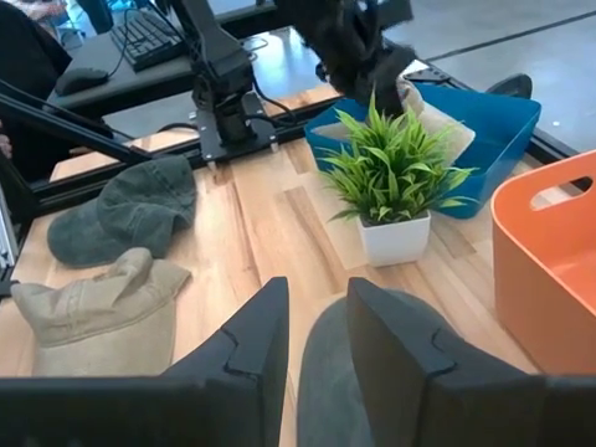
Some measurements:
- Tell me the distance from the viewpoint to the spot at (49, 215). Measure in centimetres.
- 64.8 cm.
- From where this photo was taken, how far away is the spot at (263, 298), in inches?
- 3.5 in.
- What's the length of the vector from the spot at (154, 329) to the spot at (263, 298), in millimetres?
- 374 mm.
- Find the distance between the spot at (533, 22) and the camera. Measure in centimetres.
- 319.9 cm.
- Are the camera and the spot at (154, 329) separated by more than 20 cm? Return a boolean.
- True
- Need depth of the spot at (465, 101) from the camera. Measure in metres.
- 0.580 m.
